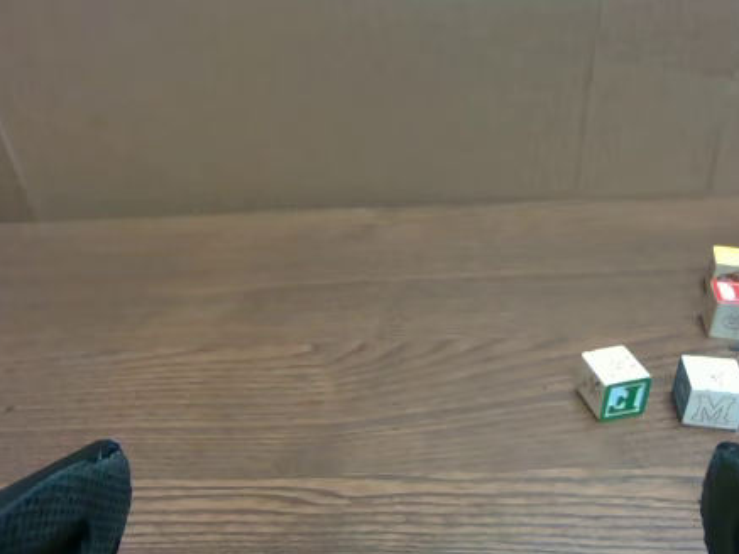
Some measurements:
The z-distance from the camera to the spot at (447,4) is 0.514 m.
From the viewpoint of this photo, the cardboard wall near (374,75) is 0.554 m away.
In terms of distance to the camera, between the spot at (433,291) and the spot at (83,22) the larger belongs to the spot at (83,22).
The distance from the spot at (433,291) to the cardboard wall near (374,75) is 0.242 m.
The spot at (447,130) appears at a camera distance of 0.573 m.
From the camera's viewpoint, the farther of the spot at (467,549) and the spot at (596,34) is the spot at (596,34).
